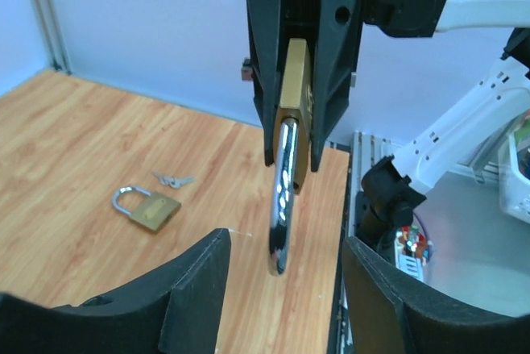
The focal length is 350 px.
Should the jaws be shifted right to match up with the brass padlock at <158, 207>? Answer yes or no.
no
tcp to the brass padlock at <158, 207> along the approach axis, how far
approx. 252 millimeters
